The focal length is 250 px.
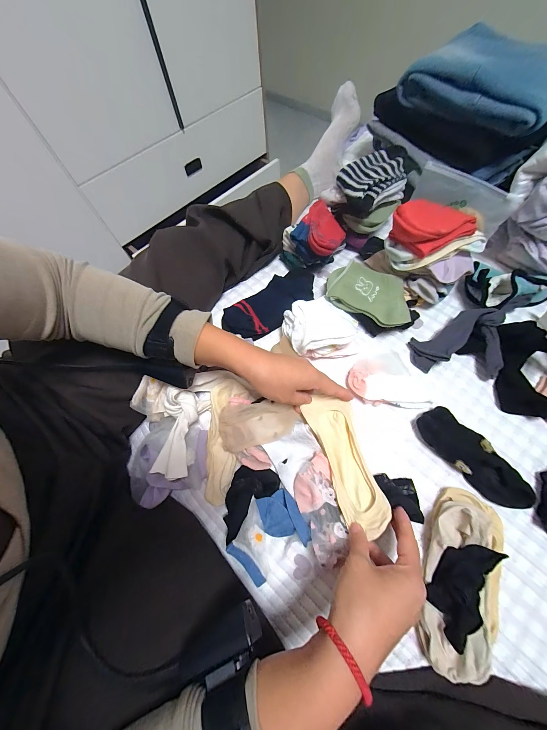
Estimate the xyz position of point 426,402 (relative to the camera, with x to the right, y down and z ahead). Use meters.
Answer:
(0.224, 0.054, 0.371)

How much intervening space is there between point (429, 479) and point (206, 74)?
4.633ft

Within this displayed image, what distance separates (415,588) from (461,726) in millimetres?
153

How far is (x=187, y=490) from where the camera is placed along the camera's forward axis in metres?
0.379

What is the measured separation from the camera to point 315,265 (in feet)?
1.622

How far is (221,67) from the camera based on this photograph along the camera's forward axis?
892mm

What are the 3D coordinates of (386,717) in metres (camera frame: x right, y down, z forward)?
(0.109, 0.339, 0.245)

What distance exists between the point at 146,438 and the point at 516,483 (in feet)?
1.633

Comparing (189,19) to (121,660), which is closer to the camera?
(121,660)

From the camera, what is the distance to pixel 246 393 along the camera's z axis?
15.18 inches

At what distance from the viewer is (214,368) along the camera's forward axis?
39.6 centimetres

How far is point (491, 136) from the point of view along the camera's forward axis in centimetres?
44.9

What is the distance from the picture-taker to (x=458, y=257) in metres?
0.410

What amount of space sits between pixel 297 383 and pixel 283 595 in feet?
0.849

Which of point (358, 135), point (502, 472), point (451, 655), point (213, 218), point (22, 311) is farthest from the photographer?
point (358, 135)

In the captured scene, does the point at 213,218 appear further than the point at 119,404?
Yes

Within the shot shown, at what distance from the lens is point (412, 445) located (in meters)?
0.362

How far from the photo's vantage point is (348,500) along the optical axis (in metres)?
0.309

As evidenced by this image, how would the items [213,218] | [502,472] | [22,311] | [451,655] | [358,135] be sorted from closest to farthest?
1. [22,311]
2. [451,655]
3. [502,472]
4. [213,218]
5. [358,135]

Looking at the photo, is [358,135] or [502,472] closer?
[502,472]

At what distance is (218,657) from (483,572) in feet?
0.962

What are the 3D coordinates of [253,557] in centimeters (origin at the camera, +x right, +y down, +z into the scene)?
(-2.5, 23.9, 31.5)

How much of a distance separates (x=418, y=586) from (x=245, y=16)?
1.273 m
